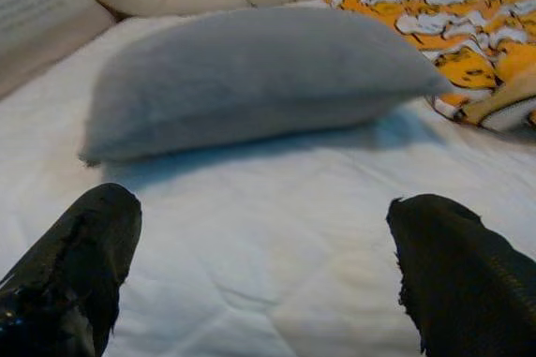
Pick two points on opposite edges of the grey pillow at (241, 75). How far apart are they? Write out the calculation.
Physical size ≈ 35.0 cm
Edge pixels: (93, 99), (414, 49)
Size in pixels = √((414 - 93)² + (99 - 49)²) = 325 px
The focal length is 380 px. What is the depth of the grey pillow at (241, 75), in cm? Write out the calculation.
Depth = focal length · physical size / size in pixels = 380 · 35.0 / 325 = 40.9 cm
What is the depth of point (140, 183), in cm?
44.2
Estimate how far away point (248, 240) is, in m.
0.362
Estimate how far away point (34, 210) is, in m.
0.418
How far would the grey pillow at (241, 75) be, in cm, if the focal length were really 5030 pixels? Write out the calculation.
Depth = focal length · physical size / size in pixels = 5030 · 35.0 / 325 = 541.7 cm
